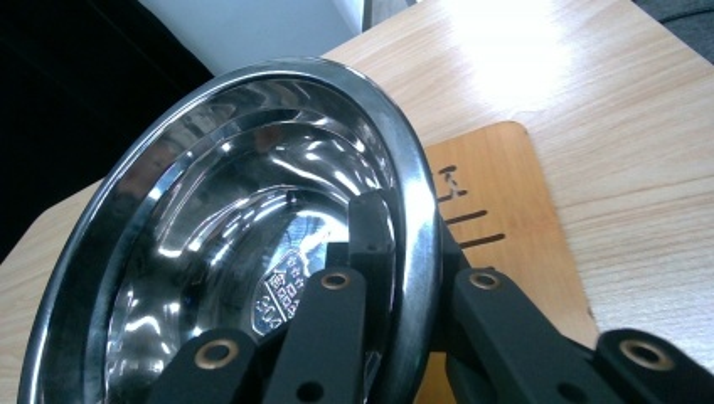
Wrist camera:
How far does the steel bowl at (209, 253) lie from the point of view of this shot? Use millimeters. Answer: 188
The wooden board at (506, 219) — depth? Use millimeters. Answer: 165
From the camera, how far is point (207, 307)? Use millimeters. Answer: 179
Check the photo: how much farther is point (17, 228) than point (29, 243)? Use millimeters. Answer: 636
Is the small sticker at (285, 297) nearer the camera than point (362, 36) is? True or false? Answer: true
